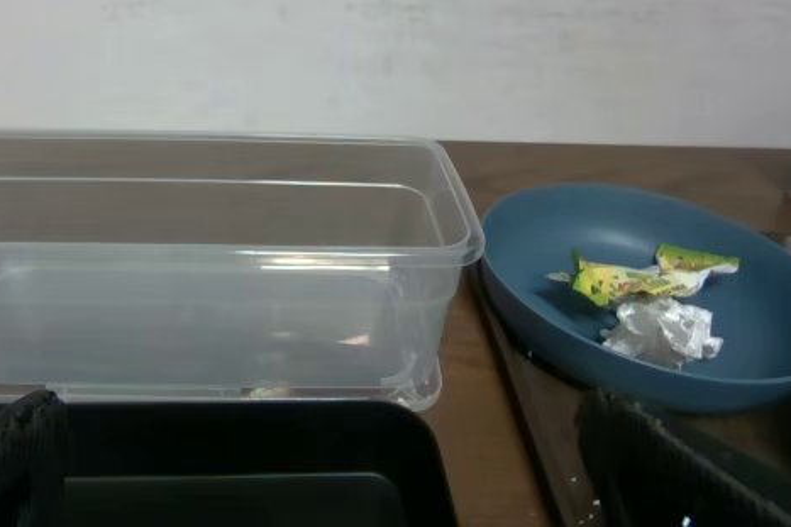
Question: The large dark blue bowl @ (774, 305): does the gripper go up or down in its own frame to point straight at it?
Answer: down

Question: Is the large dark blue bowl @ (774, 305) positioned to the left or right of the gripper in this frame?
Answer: right

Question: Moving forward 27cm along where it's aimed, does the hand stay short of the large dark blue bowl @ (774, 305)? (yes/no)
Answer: no

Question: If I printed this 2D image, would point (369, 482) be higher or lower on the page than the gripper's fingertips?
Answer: lower

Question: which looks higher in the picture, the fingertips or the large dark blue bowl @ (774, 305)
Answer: the large dark blue bowl @ (774, 305)

